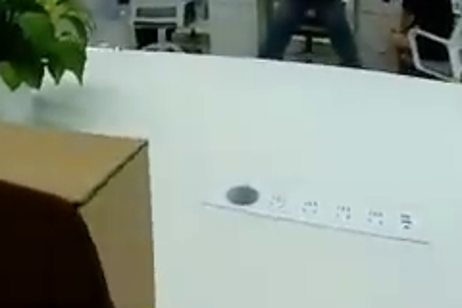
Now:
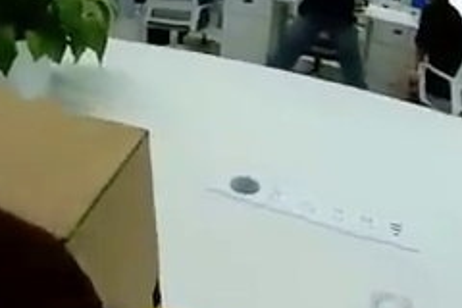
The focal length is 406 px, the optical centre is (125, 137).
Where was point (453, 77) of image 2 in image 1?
[448, 40]
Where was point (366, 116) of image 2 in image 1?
[362, 97]
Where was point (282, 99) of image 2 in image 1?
[272, 91]
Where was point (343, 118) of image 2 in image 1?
[339, 103]
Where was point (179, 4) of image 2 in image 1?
[163, 1]
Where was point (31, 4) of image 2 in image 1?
[3, 32]
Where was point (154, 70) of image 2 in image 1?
[141, 78]
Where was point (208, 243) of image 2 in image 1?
[208, 265]
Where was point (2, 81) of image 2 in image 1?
out of view
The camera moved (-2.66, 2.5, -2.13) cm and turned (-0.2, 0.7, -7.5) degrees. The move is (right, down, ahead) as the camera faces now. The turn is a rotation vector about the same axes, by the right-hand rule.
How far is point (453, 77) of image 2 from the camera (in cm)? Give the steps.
Same point in image 1: (448, 40)
Lens distortion: too large to triangulate
Depth ~ 183.5 cm
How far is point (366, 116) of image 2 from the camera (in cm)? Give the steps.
Same point in image 1: (362, 97)
Lens distortion: too large to triangulate
Depth ~ 73.6 cm
